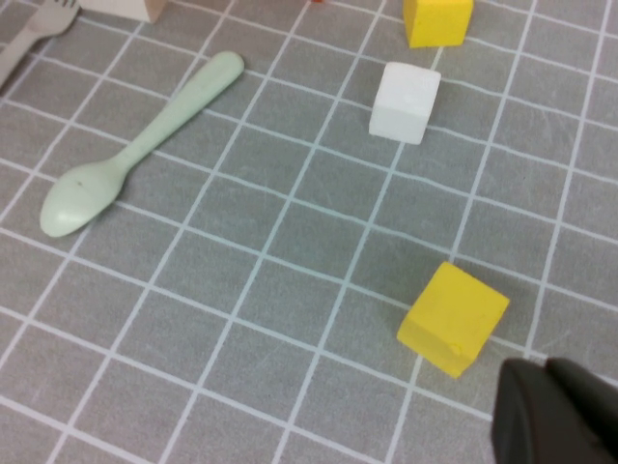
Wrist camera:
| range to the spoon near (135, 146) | 33.9 centimeters. |
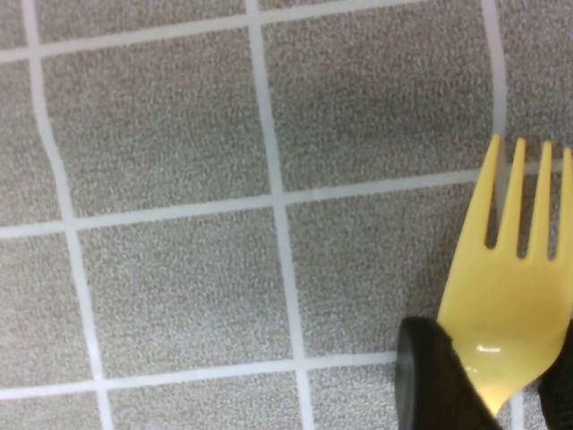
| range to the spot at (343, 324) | 12.8 centimeters. |
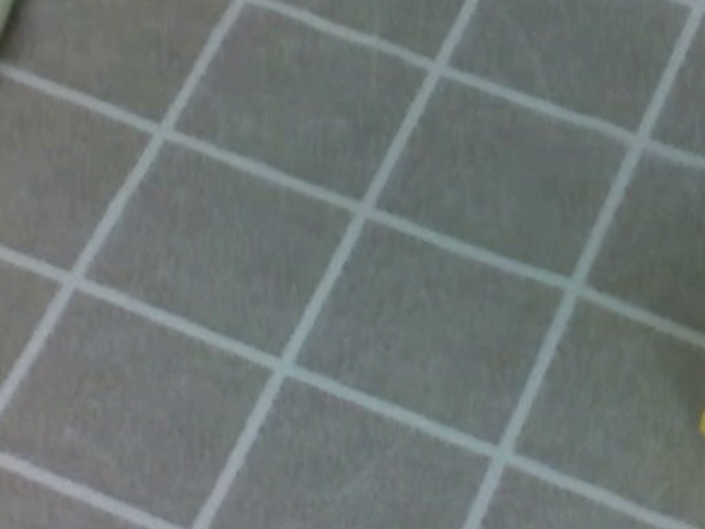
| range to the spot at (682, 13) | 32.6 centimeters. |
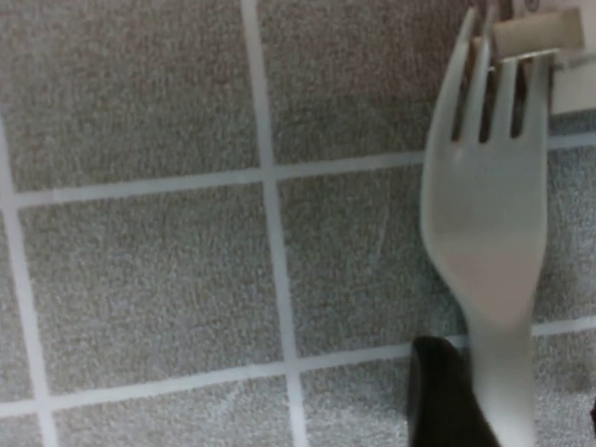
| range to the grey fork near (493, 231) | 13.0 centimeters. |
